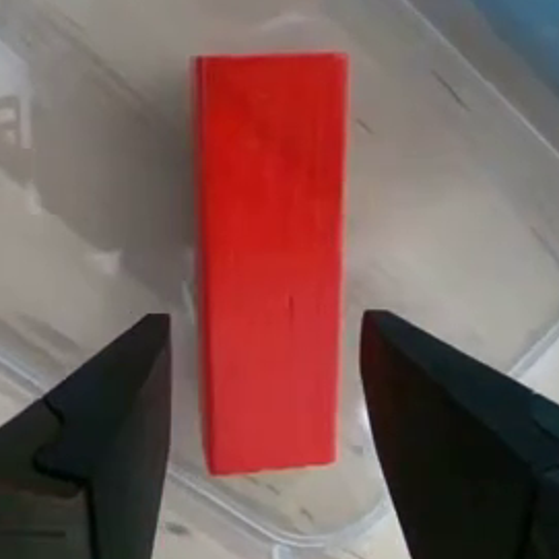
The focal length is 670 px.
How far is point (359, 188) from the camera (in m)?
0.159
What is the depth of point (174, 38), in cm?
14.4
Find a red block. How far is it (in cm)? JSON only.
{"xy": [269, 97], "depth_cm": 12.5}
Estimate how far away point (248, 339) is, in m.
0.136
